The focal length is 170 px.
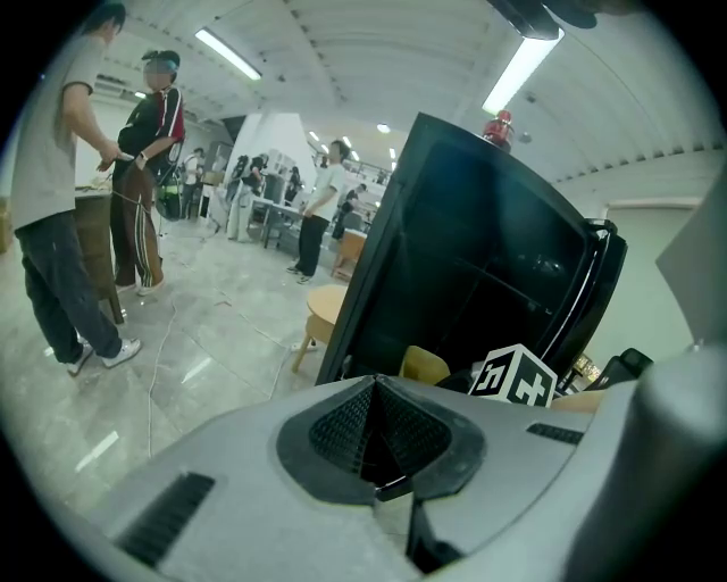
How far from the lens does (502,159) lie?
6.68 inches

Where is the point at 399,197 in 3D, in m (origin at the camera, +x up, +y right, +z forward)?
(0.125, 0.043, 0.212)

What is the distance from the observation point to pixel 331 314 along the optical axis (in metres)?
0.792

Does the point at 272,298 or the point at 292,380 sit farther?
the point at 272,298

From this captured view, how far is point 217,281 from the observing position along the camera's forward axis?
134.7cm

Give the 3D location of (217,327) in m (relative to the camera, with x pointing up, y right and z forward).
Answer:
(-0.251, -1.004, 0.926)

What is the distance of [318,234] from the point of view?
6.464ft

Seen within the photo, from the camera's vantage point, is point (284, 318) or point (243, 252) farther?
point (243, 252)

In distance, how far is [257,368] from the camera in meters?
0.821

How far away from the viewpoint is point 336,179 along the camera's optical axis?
1.687 meters

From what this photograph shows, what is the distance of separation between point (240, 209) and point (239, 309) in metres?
2.145

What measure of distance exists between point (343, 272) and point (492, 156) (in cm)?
242.0

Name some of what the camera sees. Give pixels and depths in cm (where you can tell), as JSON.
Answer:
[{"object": "container", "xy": [423, 367]}, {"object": "small wooden stool", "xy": [323, 318], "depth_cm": 74.1}, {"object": "black fridge", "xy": [478, 263]}]

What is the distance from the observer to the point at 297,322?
1.328 metres

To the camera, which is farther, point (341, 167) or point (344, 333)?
point (341, 167)

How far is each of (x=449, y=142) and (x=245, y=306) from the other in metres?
1.569

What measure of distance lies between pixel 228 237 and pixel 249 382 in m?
2.781

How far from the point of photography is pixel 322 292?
93.3 cm
